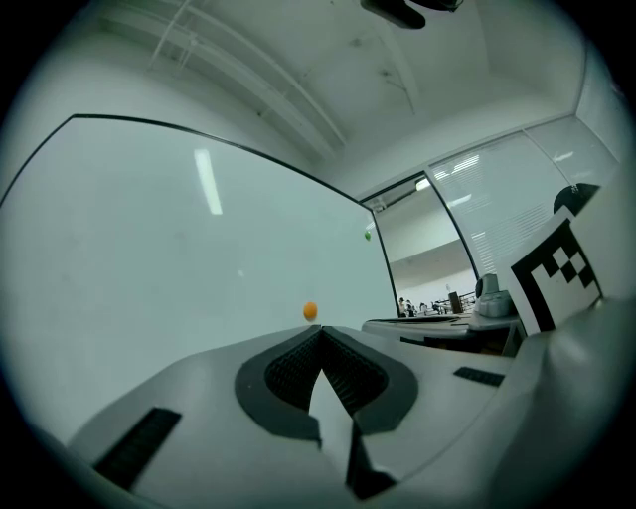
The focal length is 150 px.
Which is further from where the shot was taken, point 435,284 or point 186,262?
point 435,284

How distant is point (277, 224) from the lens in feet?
1.011

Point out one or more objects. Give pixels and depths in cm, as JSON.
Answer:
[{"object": "orange magnet", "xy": [310, 312], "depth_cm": 27.4}]

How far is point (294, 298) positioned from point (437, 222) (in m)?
3.516

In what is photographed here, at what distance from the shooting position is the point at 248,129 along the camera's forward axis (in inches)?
45.52

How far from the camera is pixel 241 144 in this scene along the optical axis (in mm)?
328

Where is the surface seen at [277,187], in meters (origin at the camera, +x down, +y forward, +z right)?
(-0.164, 0.349, -0.105)

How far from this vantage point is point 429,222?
8.964 feet

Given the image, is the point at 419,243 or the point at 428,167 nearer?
the point at 428,167

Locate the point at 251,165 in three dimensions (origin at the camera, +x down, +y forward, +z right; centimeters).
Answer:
(-21.9, 32.4, -16.9)

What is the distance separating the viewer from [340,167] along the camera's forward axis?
178.9cm

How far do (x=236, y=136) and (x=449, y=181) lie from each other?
6.159 feet

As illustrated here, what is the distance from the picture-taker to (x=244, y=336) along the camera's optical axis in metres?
0.193

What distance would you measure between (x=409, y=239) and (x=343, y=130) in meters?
2.439

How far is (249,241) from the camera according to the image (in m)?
0.257

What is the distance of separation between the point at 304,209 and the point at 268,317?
26.9 cm

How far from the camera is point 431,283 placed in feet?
9.123

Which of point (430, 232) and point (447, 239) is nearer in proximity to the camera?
point (447, 239)
